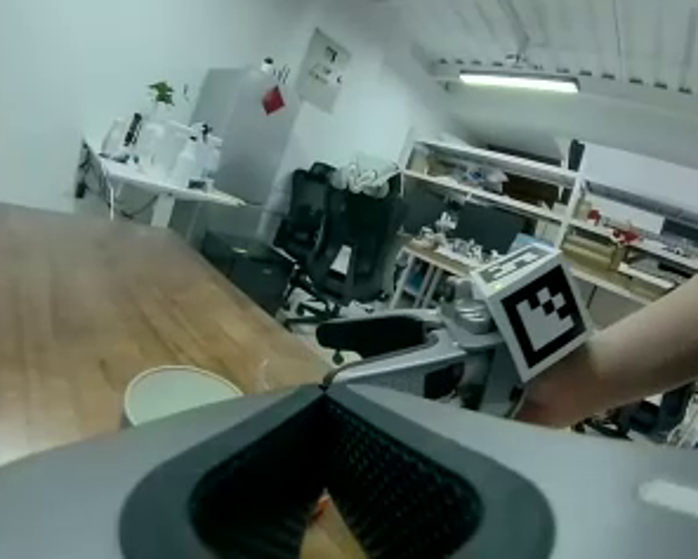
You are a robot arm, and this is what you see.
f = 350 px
**Please give distance of point x=185, y=343 from the white cup seen at x=180, y=392. Roughly is fine. Say it as you would aloud.**
Two hundred sixty-four millimetres

**How far is point x=215, y=222 away from point x=180, y=338? Roughly is fine. Say it as you would aloud.**
One thousand nine hundred twenty-eight millimetres

**For this image, determine the depth of point x=5, y=12. Roughly is fine. Say it as you would aloud.**
One thousand one hundred twenty-five millimetres

**From this vantage point, how far off is the white cup seen at x=180, y=392? Roughly is fine. Say it as you would aloud.**
Two hundred twenty millimetres

